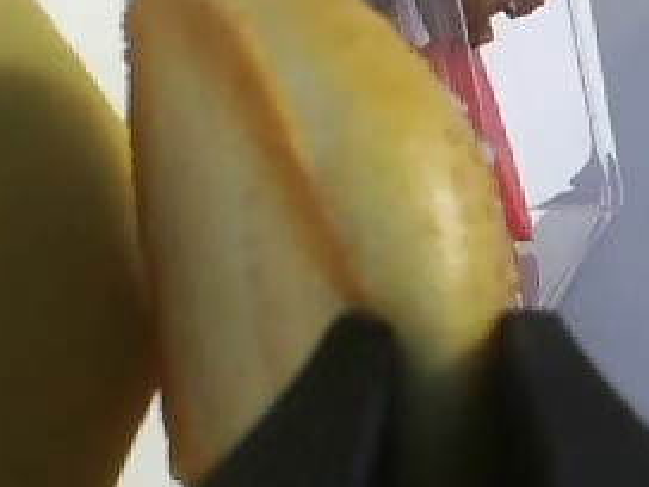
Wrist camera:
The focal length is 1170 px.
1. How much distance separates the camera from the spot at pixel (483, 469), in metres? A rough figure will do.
0.11 metres.
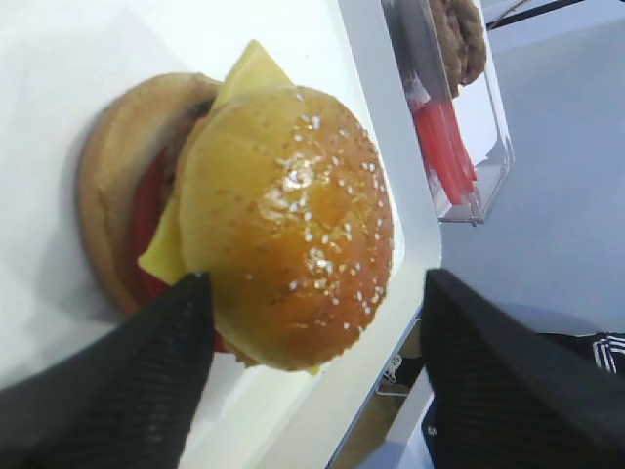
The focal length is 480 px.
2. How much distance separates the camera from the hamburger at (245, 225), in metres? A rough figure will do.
0.12 metres.
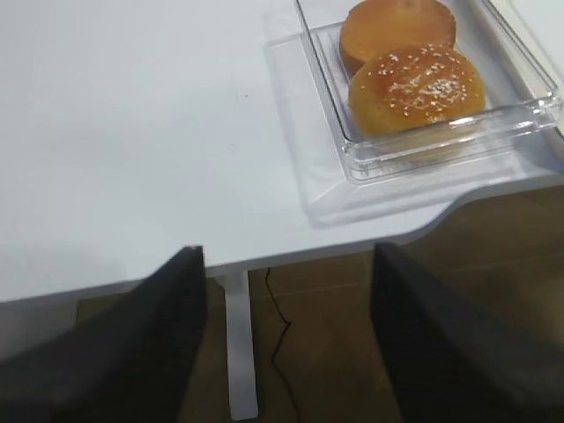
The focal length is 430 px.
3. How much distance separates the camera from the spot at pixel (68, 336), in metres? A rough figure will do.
0.07 metres.
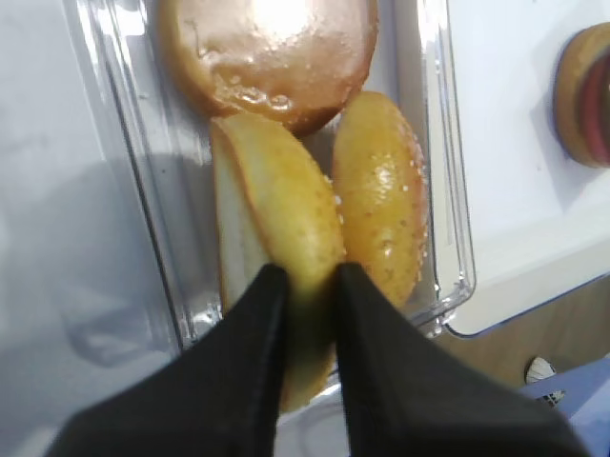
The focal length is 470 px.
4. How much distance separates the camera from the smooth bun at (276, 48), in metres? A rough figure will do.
0.18 metres.
